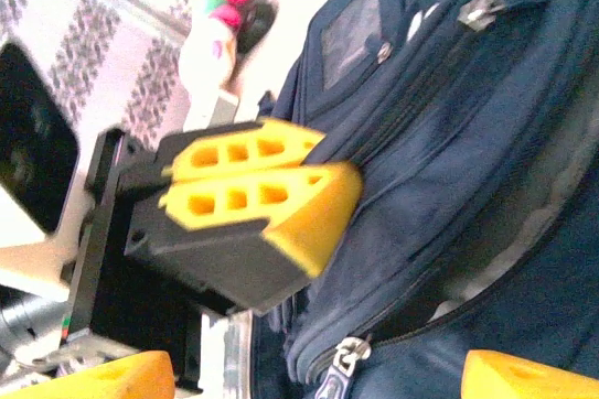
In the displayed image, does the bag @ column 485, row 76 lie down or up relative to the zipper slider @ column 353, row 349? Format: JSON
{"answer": "up"}
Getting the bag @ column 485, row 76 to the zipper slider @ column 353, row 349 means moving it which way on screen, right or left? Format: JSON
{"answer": "left"}
